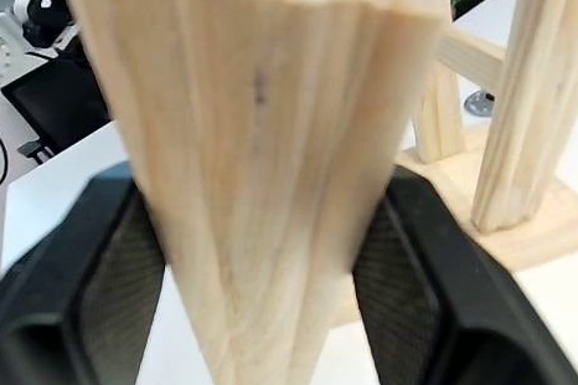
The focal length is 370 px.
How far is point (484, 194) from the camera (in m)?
0.228
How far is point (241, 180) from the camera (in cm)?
6.3
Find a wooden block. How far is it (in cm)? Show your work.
Position in the image: (232, 139)
Edge pixels: (145, 195), (419, 91)
Span in pixels = √((419 - 145)² + (195 - 91)²) = 293 px
Actual span ≈ 4.9 cm
Depth = focal length × actual span / span in pixels = 370 × 4.9 / 293 = 6.2 cm
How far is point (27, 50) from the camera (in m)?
0.378
